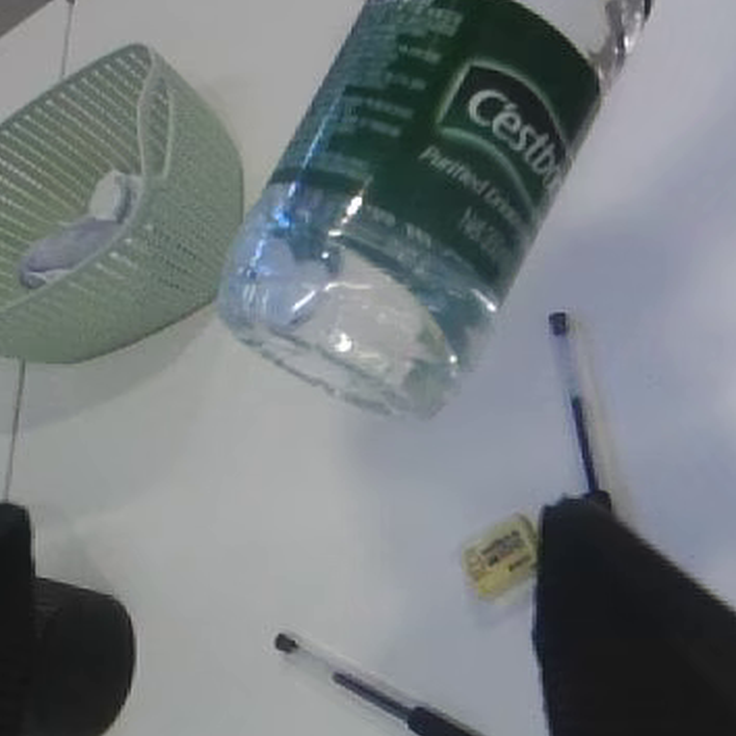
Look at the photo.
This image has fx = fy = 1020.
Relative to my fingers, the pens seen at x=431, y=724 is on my right.
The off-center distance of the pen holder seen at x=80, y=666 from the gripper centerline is ninety-seven millimetres to the left.
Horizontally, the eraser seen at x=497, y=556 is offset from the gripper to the right.
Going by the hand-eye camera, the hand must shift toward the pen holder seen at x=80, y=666 down.
